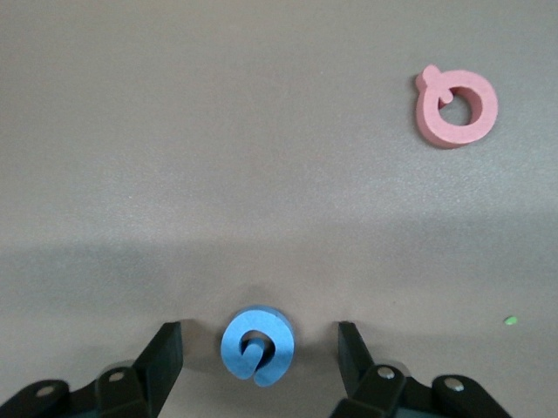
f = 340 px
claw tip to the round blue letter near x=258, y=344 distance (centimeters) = 1.8
